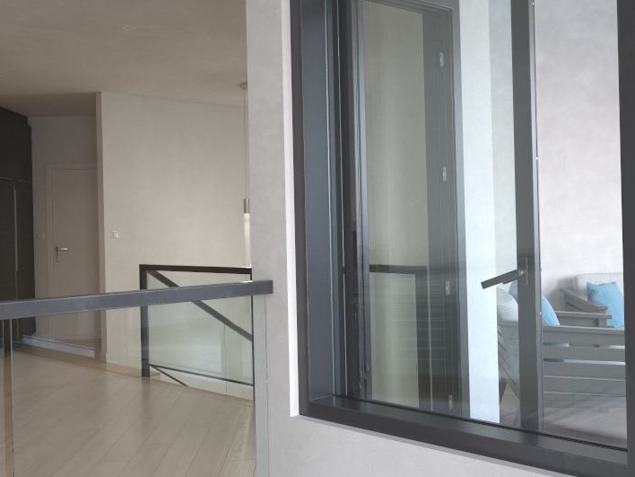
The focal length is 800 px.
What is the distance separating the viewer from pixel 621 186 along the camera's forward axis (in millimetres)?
2092

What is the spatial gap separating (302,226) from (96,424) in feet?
3.28

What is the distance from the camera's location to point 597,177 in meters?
2.27

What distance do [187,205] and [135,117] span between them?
1.10 metres

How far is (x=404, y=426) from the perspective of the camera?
262 centimetres

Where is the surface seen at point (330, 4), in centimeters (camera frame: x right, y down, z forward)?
(5, -88, 297)

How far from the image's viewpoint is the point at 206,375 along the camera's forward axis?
2.79 m

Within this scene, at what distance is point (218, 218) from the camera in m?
8.90

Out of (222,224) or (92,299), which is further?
(222,224)

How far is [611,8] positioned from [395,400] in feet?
4.71

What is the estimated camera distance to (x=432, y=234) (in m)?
2.68

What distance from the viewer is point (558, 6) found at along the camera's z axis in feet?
7.66

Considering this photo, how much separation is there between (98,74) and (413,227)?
502 centimetres

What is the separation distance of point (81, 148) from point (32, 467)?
299 inches

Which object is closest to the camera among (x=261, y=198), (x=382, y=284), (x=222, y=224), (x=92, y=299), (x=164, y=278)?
(x=92, y=299)

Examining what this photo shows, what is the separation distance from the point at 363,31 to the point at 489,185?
769 millimetres

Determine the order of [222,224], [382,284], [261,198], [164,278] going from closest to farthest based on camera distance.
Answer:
[382,284], [261,198], [164,278], [222,224]

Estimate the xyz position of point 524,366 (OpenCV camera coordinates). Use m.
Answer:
(0.63, 0.39, 2.45)

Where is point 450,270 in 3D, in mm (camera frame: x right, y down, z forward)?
(436, 106, 2628)

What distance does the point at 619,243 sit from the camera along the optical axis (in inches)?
87.8

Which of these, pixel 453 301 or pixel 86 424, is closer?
pixel 86 424

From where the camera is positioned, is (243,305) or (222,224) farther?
(222,224)

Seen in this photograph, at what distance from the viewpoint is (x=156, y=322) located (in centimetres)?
264
